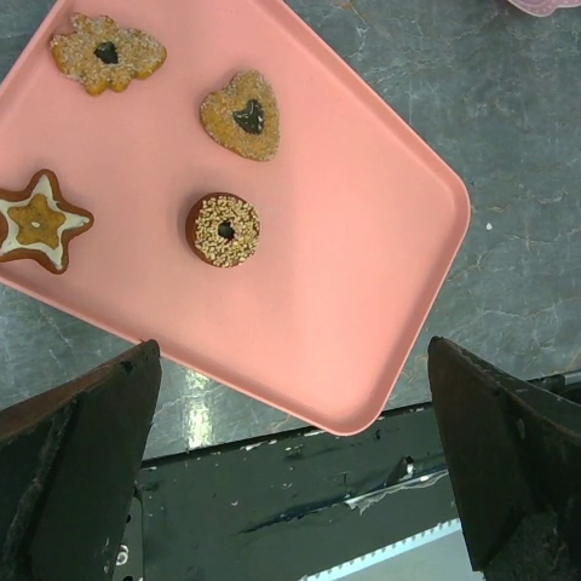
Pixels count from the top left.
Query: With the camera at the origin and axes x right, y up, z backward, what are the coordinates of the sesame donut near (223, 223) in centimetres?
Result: [-4.5, 4.1, -28.1]
